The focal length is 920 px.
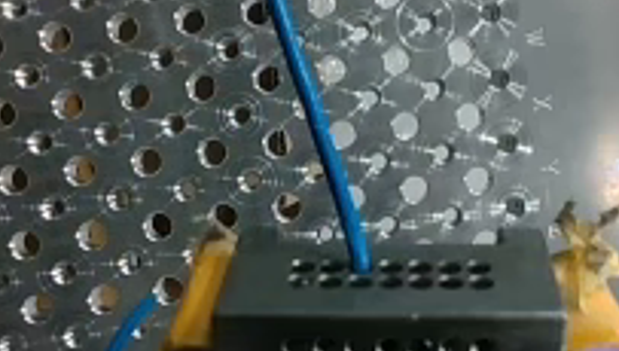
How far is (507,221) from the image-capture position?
298 millimetres

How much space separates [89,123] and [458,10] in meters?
0.122

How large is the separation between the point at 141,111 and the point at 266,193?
4.7 cm

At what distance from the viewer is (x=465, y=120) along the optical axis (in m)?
0.296

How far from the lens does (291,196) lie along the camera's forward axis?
0.300 meters

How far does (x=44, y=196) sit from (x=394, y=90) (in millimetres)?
116

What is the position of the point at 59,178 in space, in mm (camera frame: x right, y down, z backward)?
(-78, 1, -299)

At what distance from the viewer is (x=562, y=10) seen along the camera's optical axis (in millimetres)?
295

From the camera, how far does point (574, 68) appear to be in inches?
11.62

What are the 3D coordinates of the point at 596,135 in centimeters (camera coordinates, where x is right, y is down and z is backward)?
(9.4, -1.3, -29.6)

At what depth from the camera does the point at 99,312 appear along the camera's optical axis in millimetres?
302

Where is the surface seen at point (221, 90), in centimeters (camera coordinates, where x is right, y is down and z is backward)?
(-2.8, -2.7, -29.6)

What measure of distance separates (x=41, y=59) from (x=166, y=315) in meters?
0.089

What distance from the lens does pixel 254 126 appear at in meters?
0.297

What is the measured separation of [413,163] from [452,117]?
2.0cm

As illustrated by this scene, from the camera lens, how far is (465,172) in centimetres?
29.7

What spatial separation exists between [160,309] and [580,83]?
15.6 centimetres

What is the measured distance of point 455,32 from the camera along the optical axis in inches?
11.61
